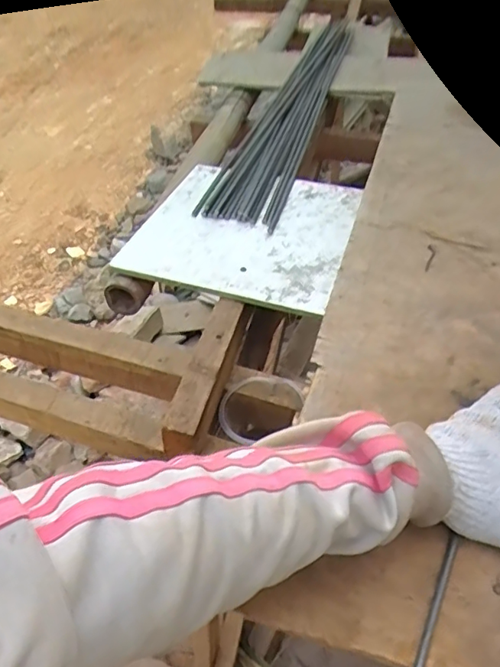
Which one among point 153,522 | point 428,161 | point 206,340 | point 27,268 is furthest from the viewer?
point 27,268

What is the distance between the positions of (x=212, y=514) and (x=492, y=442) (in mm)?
249

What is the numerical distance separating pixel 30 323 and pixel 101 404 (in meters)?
0.181

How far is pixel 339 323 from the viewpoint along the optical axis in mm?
569

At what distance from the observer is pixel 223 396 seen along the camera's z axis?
0.575 m

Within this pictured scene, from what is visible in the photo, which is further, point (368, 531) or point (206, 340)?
point (206, 340)

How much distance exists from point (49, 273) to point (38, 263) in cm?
6.3

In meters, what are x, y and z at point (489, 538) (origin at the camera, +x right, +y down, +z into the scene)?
(0.173, 0.148, 0.384)

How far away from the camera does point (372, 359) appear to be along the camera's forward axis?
1.761 ft

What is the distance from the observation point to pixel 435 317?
58.1cm

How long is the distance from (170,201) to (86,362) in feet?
0.898

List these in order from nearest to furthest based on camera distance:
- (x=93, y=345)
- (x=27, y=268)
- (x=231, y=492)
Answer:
(x=231, y=492) → (x=93, y=345) → (x=27, y=268)

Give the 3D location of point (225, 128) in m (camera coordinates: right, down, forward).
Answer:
(-0.047, -0.385, 1.017)

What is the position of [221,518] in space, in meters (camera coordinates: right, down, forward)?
(-0.015, 0.095, 0.274)

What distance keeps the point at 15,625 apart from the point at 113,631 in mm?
50

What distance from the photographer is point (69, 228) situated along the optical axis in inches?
102.58

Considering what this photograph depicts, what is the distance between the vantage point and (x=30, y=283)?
88.83 inches

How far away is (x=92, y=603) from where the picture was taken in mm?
222

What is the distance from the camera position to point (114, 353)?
0.636 meters

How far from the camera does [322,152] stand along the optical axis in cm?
110.5

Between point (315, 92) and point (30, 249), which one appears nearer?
point (315, 92)

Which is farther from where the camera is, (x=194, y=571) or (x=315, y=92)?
(x=315, y=92)

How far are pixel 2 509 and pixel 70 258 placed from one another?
235.0cm
